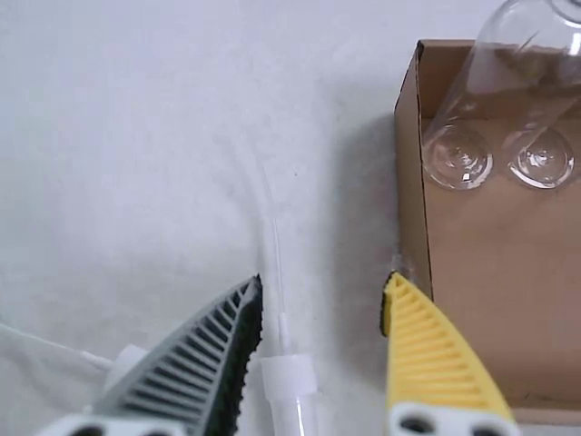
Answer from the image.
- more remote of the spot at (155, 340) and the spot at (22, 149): spot at (22, 149)
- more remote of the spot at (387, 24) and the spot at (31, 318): spot at (387, 24)
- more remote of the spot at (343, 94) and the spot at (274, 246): spot at (343, 94)
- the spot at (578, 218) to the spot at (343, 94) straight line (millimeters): 141
